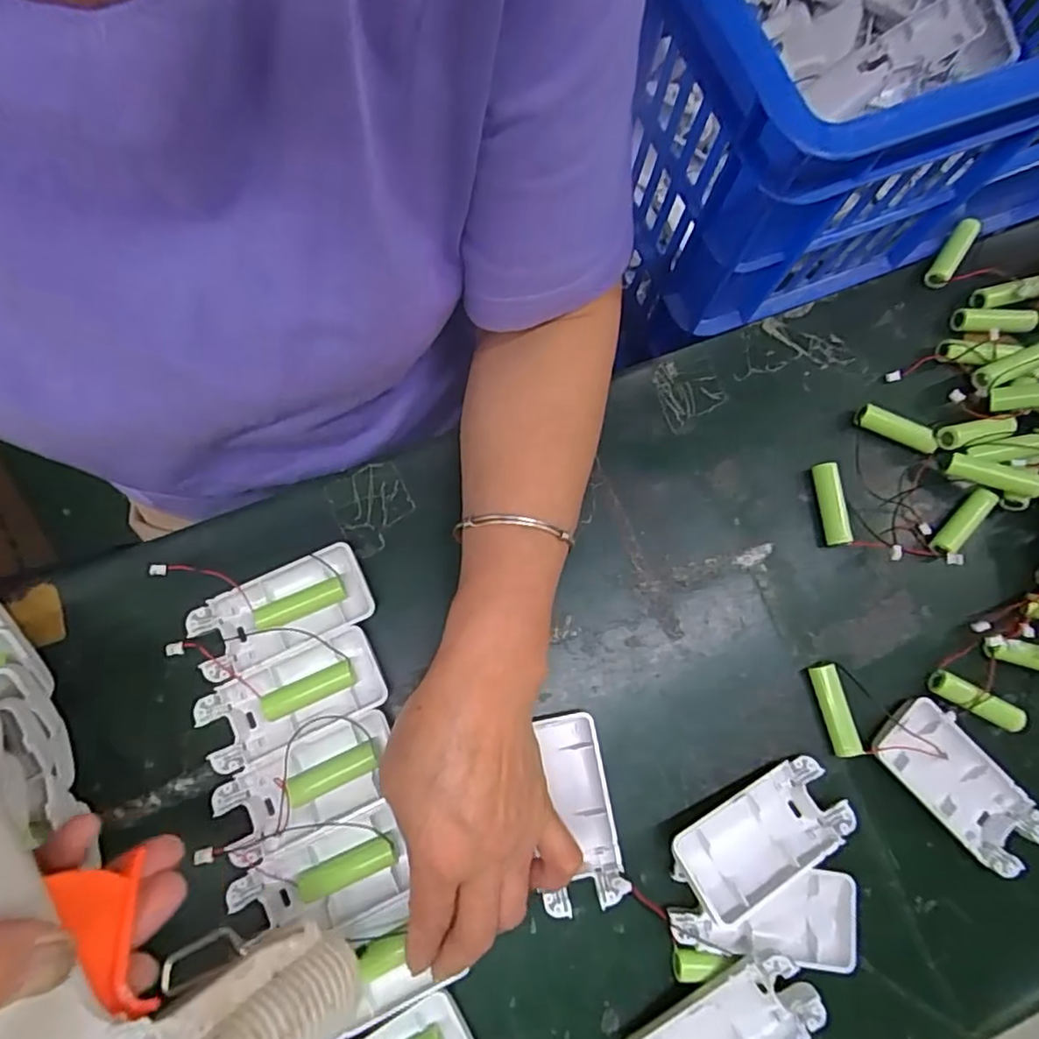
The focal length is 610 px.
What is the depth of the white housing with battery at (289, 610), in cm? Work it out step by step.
Endpoints: (188, 637), (359, 563)
Actual size ≈ 10.1 cm
Size in the image = sqrt((359 - 188)^2 + (637 - 563)^2) = 186 px
Distance from the camera = focal length * actual size / size in the image = 610 * 10.1 / 186 = 33.1 cm
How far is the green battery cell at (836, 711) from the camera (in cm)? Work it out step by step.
Endpoints: (819, 665), (851, 758)
Actual size ≈ 5.5 cm
Size in the image = sqrt((851 - 819)^2 + (758 - 665)^2) = 98 px
Distance from the camera = focal length * actual size / size in the image = 610 * 5.5 / 98 = 34.2 cm
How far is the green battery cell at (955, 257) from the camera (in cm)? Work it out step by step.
Endpoints: (975, 218), (931, 289)
Actual size ≈ 5.5 cm
Size in the image = sqrt((975 - 931)^2 + (289 - 218)^2) = 84 px
Distance from the camera = focal length * actual size / size in the image = 610 * 5.5 / 84 = 39.9 cm
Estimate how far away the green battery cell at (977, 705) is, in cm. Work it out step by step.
Endpoints: (929, 677), (1026, 726)
Actual size ≈ 6.1 cm
Size in the image = sqrt((1026 - 929)^2 + (726 - 677)^2) = 109 px
Distance from the camera = focal length * actual size / size in the image = 610 * 6.1 / 109 = 34.1 cm
